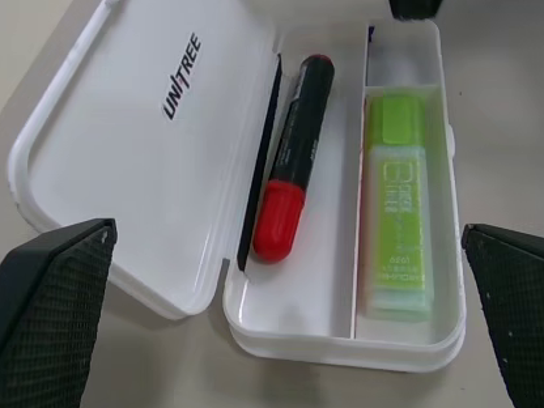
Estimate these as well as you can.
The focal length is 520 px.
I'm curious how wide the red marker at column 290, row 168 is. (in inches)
0.7
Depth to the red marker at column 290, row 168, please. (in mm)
226
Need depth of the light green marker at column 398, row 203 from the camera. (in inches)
8.5
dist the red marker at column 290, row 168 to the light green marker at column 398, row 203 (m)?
0.048
